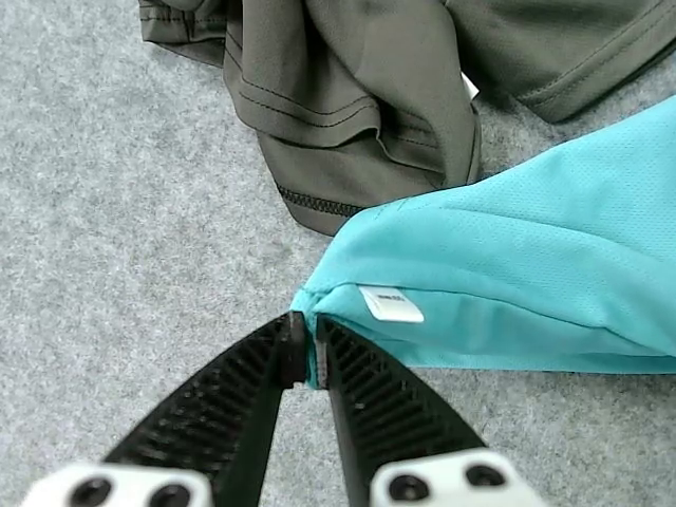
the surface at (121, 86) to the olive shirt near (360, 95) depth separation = 2.0 in
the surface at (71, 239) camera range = 10.7 in
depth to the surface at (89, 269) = 10.5 in
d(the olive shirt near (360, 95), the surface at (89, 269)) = 6.9 in
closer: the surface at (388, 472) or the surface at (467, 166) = the surface at (388, 472)
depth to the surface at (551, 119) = 8.4 in
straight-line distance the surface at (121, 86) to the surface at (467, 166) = 7.7 in
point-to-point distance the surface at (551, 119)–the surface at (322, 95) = 4.1 in
